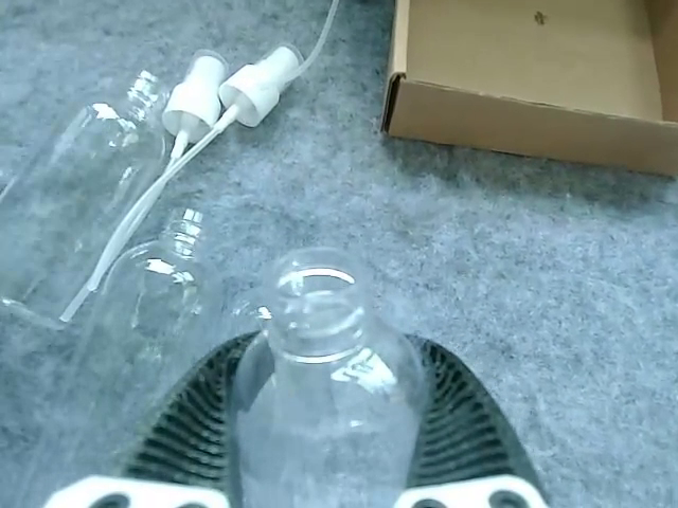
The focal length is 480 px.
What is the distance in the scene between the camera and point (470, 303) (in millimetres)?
207

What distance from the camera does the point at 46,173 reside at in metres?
0.214

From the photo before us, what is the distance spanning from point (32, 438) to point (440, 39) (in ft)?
0.858

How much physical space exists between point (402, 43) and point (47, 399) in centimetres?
19.9

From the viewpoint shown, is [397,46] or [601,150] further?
[601,150]

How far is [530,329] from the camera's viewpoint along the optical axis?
20.5 cm

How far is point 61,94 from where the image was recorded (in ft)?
0.753

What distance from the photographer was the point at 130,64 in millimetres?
239

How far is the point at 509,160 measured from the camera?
23.6 centimetres

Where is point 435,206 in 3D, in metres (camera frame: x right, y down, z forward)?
(0.040, -0.022, 0.223)

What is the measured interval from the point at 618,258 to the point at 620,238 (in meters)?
0.011

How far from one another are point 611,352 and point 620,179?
0.088 meters

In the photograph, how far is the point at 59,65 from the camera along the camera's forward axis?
23.6cm

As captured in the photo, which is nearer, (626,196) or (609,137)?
(609,137)

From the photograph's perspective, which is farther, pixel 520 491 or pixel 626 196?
pixel 626 196

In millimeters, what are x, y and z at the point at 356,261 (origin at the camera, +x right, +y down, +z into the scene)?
(2, 3, 210)

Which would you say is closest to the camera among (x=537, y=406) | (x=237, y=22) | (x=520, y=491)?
(x=520, y=491)

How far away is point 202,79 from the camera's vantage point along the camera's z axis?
22.0 cm

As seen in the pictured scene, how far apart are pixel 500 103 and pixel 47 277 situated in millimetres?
201

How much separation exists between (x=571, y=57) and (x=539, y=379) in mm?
177

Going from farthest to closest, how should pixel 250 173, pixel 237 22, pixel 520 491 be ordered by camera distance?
pixel 237 22
pixel 250 173
pixel 520 491

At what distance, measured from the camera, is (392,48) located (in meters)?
0.211

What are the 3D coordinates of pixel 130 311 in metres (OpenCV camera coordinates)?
(-0.089, 0.023, 0.195)
